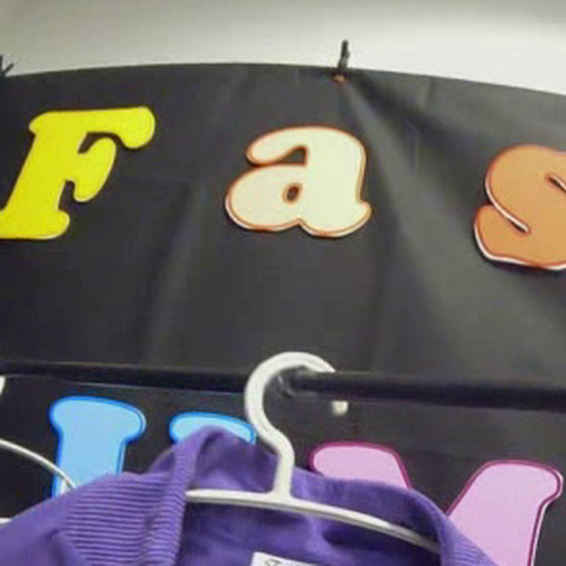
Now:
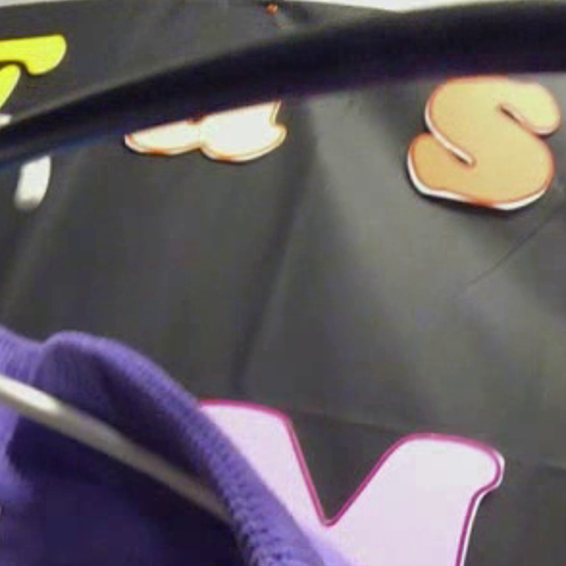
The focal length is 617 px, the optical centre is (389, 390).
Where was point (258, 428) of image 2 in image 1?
[375, 462]
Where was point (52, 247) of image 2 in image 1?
[183, 315]
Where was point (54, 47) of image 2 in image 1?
[143, 120]
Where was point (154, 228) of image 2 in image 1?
[272, 297]
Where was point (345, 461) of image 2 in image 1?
[442, 483]
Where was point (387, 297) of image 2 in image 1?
[468, 351]
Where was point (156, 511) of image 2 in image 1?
[424, 556]
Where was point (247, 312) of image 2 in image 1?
[356, 368]
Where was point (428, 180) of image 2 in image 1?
[492, 247]
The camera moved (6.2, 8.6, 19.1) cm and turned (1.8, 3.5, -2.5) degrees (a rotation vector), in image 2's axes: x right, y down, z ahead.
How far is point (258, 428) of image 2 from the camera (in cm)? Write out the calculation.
Match in image 1: (375, 462)
Lens distortion: too large to triangulate
Depth by eye: about 64.1 cm
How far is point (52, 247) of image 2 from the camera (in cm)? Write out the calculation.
Match in image 1: (183, 315)
Lens distortion: too large to triangulate
Depth by eye: about 66.6 cm
